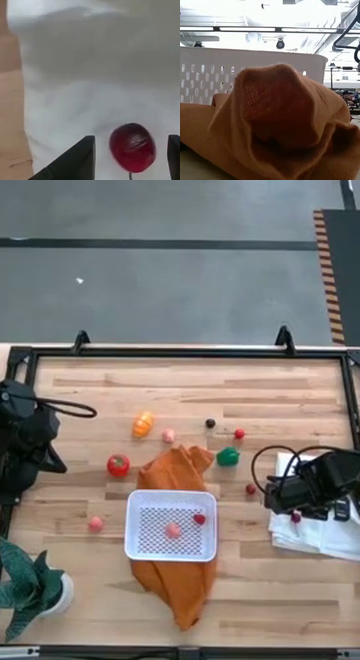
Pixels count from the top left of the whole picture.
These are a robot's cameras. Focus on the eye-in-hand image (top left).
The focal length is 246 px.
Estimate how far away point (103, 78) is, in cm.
11.5
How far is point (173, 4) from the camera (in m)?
0.103
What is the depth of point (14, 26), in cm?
8.5
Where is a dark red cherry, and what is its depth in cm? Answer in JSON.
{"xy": [131, 147], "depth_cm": 11.7}
